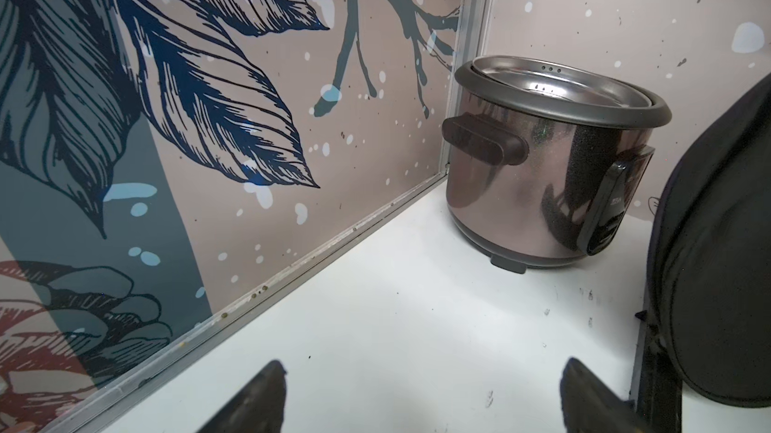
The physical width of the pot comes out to 7.0 inches.
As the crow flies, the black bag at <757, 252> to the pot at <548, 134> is 5.7 inches.
